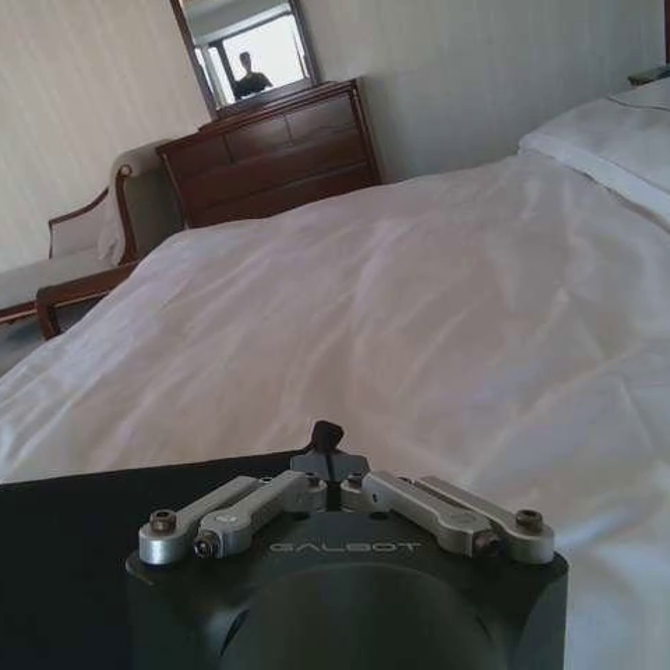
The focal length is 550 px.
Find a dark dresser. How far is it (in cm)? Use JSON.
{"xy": [279, 157], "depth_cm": 292.3}
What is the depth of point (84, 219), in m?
3.618
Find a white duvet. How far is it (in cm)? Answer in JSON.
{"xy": [508, 331], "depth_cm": 58.0}
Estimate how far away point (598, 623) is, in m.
0.289
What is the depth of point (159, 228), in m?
3.268
